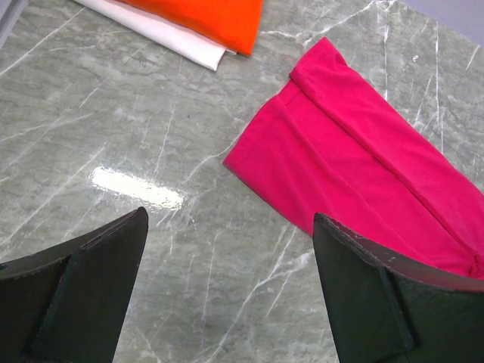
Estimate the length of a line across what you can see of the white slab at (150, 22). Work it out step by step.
Actual size ≈ 2.6 cm
Edges: (144, 36), (155, 15)
Size in the image = sqrt((155 - 144)^2 + (36 - 15)^2) = 24 px
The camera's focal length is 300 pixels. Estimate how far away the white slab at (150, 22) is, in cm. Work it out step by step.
Depth = focal length * actual size / size in the image = 300 * 2.6 / 24 = 32.5 cm
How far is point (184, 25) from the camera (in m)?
0.341
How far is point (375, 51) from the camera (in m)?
0.444
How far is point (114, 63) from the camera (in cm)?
33.6
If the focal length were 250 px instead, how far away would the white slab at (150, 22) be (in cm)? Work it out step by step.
Depth = focal length * actual size / size in the image = 250 * 2.6 / 24 = 27.1 cm
